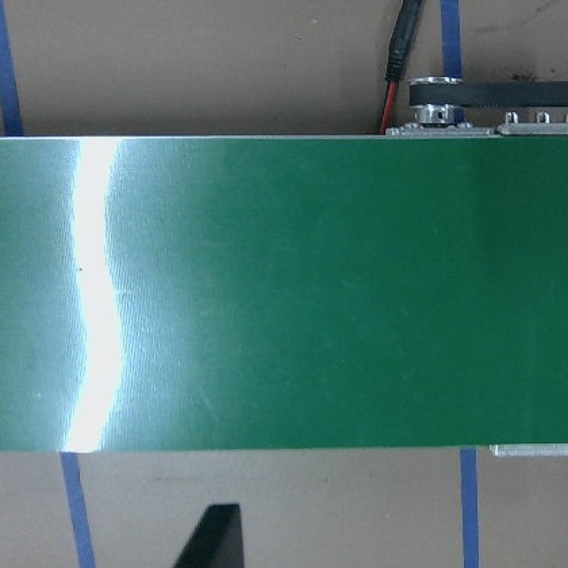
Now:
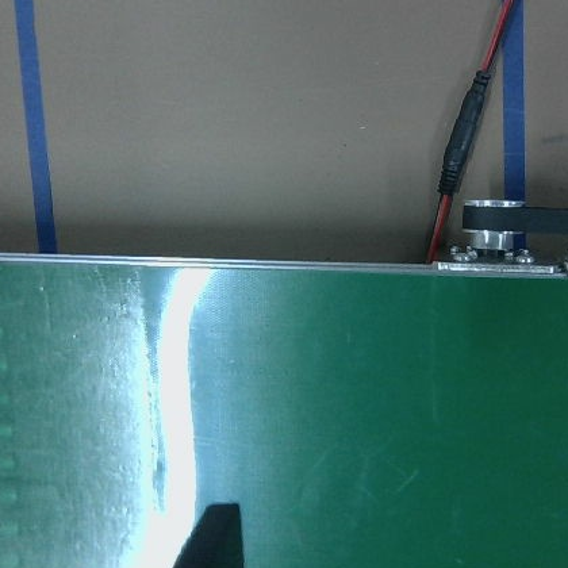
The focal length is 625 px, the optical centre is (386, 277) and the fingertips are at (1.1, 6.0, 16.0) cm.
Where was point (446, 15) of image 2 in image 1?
out of view
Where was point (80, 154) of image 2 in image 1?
[43, 52]
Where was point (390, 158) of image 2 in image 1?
[340, 51]
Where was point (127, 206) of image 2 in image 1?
[92, 98]
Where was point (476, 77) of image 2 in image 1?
out of view
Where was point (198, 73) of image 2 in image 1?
out of view
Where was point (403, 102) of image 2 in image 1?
out of view
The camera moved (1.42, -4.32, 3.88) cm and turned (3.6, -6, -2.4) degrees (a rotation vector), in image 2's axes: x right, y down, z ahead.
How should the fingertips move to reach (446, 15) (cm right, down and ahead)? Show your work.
Same point in image 1: out of view, so can't triangulate
Estimated depth ≈ 29.7 cm
Right of the camera = (x - centre x) · depth / focal length = (446 - 386) · 29.7 / 625 = 2.9 cm
Down from the camera = (y - centre y) · depth / focal length = (15 - 277) · 29.7 / 625 = -12.5 cm
Offset = (right, down, depth) - fingertips = (2.9, -12.5, 29.7) - (1.1, 6.0, 16.0) = (1.8, -18.5, 13.7) cm
Would the fingertips close on that exact spot? no
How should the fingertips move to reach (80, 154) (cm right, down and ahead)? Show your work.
Same point in image 1: (43, 52)
Lens distortion: small
Without the rotation = (43, 52) rotated by (-3.6, 6, 2.4) degrees = (138, 93)
Disparity in y = 93 - 154 = -61 px
Pixels from centre = 93 - 277 = -184 px
Depth = (focal length · move down - pixels from centre · move ahead) / disparity = (625 · (-4.32) - (-184) · 3.88) / (-61) = (-2700 - (-713.92)) / (-61) = -1986.08 / (-61) = 32.6 cm
Right of the camera = (x - centre x) · depth / focal length = (80 - 386) · 32.6 / 625 = -16.0 cm
Down from the camera = (y - centre y) · depth / focal length = (154 - 277) · 32.6 / 625 = -6.4 cm
Offset = (right, down, depth) - fingertips = (-16.0, -6.4, 32.6) - (1.1, 6.0, 16.0) = (-17.1, -12.4, 16.6) cm
Would the fingertips close on that exact spot? no
